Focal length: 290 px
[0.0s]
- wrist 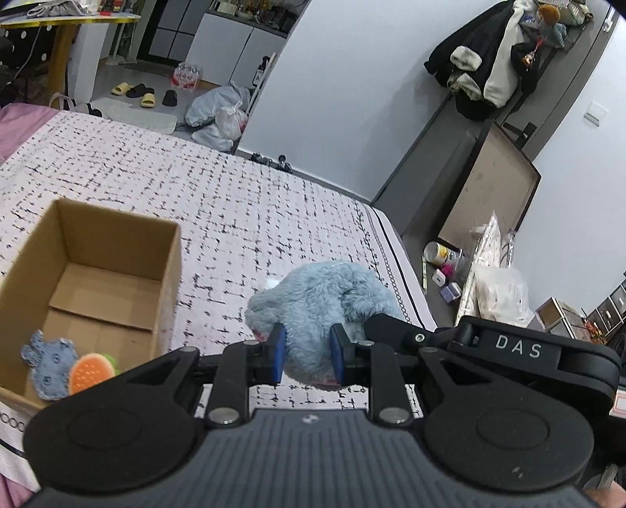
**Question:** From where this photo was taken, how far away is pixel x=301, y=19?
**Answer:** 102.5 cm

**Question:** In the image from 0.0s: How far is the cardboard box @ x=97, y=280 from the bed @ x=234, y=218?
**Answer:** 25.8 cm

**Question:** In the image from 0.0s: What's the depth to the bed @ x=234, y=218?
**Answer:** 47.7 cm

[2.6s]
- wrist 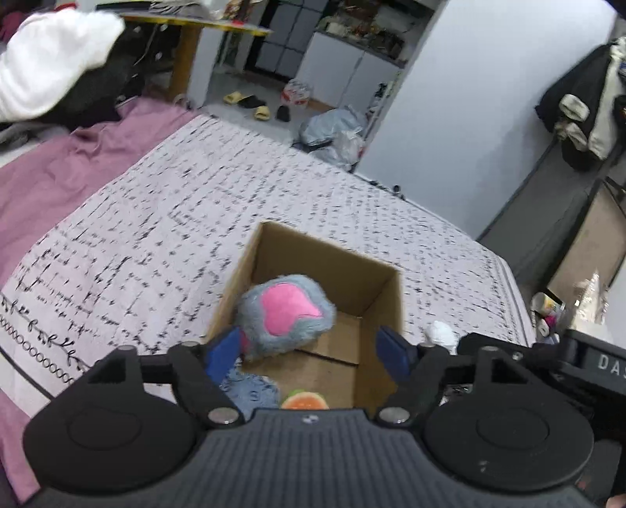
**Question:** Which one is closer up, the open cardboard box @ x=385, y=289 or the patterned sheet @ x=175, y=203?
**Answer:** the open cardboard box

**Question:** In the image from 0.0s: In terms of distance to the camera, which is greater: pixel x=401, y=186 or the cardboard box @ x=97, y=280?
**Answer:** pixel x=401, y=186

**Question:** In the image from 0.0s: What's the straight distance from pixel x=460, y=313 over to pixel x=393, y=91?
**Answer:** 125.0 cm

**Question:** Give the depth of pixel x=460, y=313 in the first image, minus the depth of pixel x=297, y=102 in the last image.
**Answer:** -165.7 cm

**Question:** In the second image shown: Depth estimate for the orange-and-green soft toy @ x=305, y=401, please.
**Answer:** 22.9 cm

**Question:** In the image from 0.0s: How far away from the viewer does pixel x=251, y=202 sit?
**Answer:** 53.6 cm

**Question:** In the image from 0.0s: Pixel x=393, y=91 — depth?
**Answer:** 131.6 cm

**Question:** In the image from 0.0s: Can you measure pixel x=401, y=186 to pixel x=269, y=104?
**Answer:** 85.0 cm

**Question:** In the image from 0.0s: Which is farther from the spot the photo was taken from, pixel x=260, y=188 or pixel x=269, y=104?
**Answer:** pixel x=269, y=104

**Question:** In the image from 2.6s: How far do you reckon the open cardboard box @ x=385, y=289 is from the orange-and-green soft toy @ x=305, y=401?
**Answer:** 14.4 cm

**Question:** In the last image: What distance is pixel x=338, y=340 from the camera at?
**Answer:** 31.8 cm

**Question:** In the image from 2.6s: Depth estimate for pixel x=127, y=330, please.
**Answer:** 23.1 cm

